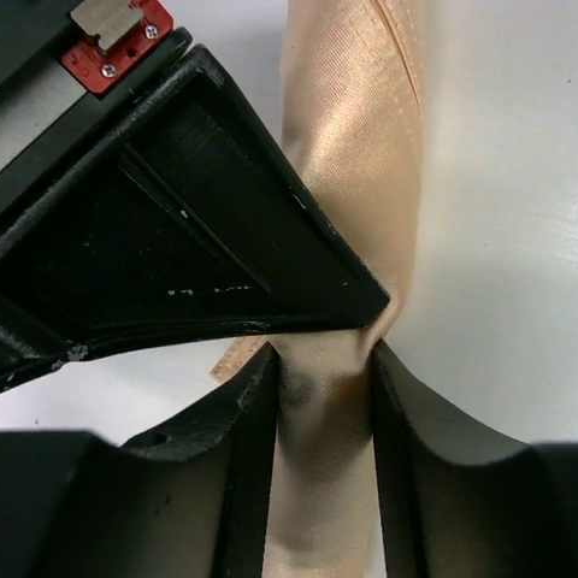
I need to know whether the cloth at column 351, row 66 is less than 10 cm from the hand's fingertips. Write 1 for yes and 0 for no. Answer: 1
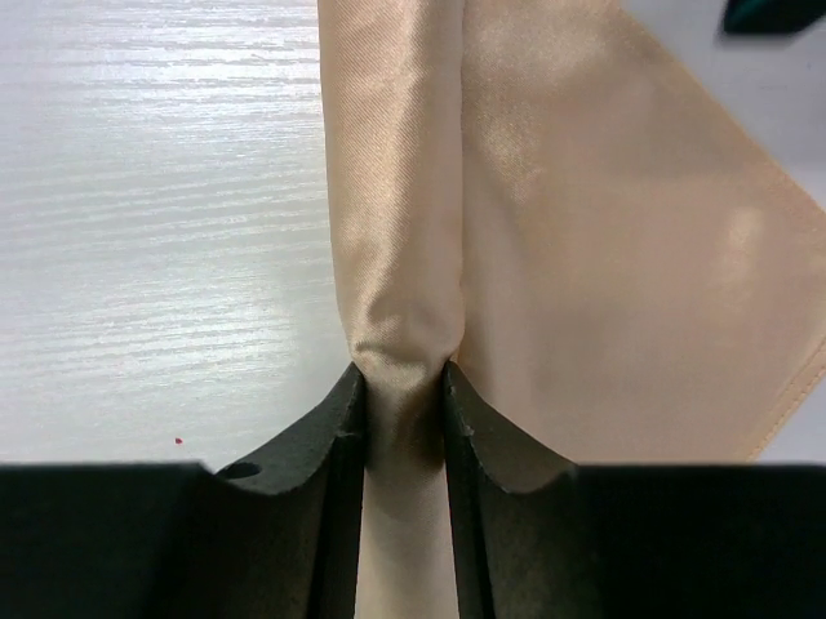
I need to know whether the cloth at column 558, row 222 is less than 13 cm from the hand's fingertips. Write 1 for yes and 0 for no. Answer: 1
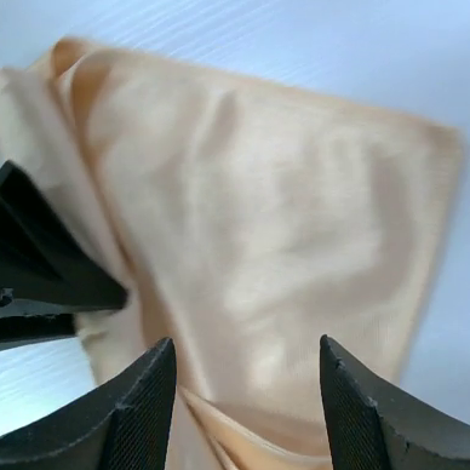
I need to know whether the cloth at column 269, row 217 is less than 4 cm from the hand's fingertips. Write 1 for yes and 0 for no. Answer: 0
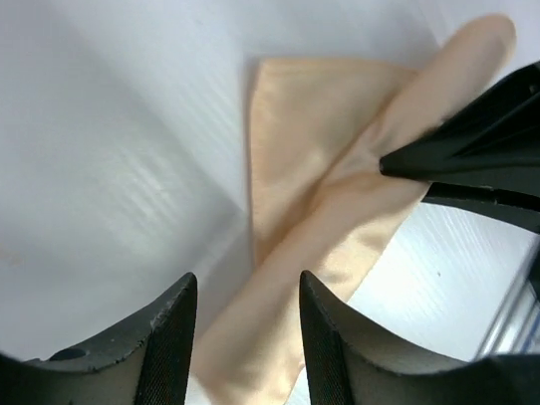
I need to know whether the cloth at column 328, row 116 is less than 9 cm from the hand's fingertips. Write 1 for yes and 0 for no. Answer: 0
